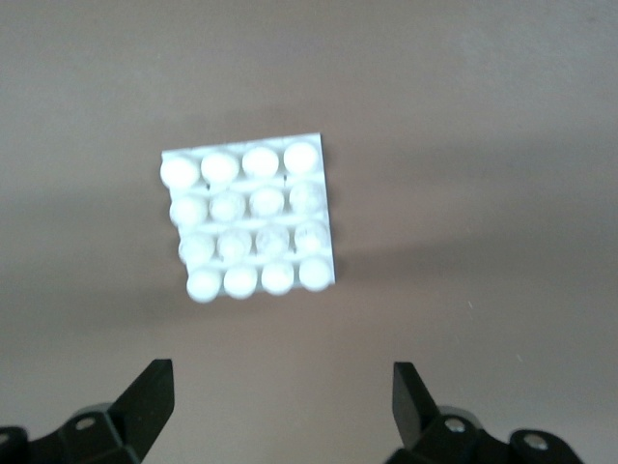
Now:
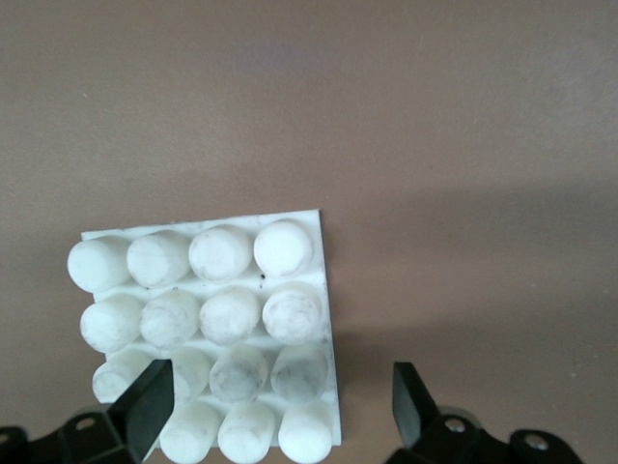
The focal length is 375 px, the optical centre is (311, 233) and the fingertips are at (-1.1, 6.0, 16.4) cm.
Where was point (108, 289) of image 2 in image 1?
[186, 188]
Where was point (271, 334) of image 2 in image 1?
[295, 210]
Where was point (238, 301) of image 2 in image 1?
[273, 192]
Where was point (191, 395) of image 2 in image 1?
[244, 254]
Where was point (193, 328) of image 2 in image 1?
[243, 211]
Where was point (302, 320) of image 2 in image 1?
[314, 201]
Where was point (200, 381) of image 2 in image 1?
[248, 245]
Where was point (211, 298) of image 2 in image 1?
[256, 190]
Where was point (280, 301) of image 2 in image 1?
[300, 189]
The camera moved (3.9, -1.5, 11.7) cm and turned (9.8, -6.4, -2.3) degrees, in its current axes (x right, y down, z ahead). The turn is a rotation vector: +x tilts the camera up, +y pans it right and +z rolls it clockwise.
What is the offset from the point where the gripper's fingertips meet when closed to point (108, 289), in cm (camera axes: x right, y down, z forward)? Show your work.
Same point in image 1: (186, 188)
Lens distortion: small
Without the rotation = (186, 188) rotated by (-9.8, 6.4, 2.3) degrees = (232, 249)
Disparity in x = 232 - 108 = 124 px
Pixels from centre = 232 - 311 = -79 px
Depth = (focal length · move right - pixels from centre · move ahead) / disparity = (375 · 3.9 - (-79) · 11.7) / 124 = (1462.5 - (-924.3)) / 124 = 2386.8 / 124 = 19.2 cm
Right of the camera = (x - centre x) · depth / focal length = (108 - 311) · 19.2 / 375 = -10.4 cm
Down from the camera = (y - centre y) · depth / focal length = (289 - 233) · 19.2 / 375 = 2.9 cm
Offset = (right, down, depth) - fingertips = (-10.4, 2.9, 19.2) - (-1.1, 6.0, 16.4) = (-9.3, -3.1, 2.8) cm
Is that point where the fingertips would close? no
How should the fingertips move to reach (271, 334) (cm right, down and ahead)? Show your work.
Same point in image 1: (295, 210)
Lens distortion: small
Without the rotation = (295, 210) rotated by (-9.8, 6.4, 2.3) degrees = (337, 275)
Disparity in x = 337 - 271 = 66 px
Pixels from centre = 337 - 311 = 26 px
Depth = (focal length · move right - pixels from centre · move ahead) / disparity = (375 · 3.9 - 26 · 11.7) / 66 = (1462.5 - 304.2) / 66 = 1158.3 / 66 = 17.6 cm
Right of the camera = (x - centre x) · depth / focal length = (271 - 311) · 17.6 / 375 = -1.9 cm
Down from the camera = (y - centre y) · depth / focal length = (334 - 233) · 17.6 / 375 = 4.7 cm
Offset = (right, down, depth) - fingertips = (-1.9, 4.7, 17.6) - (-1.1, 6.0, 16.4) = (-0.8, -1.3, 1.2) cm
Is that point where the fingertips would close? maybe
